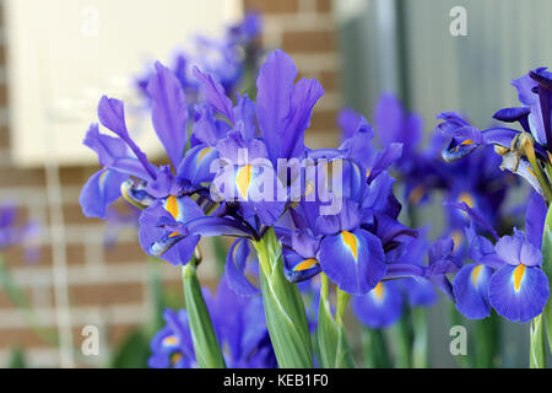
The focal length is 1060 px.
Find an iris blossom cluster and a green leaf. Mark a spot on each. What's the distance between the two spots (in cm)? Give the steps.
Iris blossom cluster: pixel (243, 176), depth ≈ 58.9 cm
Green leaf: pixel (282, 307), depth ≈ 60.4 cm
Offset across the image ≈ 7.8 cm
Depth offset = 60.4 − 58.9 = 1.5 cm
Total distance = √(offset across the image² + depth offset²) = √(7.8² + 1.5²) = 7.9 cm
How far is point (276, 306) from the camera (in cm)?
60.4
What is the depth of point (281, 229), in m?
0.618
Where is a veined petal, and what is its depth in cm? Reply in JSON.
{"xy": [275, 98], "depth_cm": 60.7}
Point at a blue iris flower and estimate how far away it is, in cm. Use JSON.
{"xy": [227, 328], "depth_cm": 73.3}
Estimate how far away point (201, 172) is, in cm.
62.0
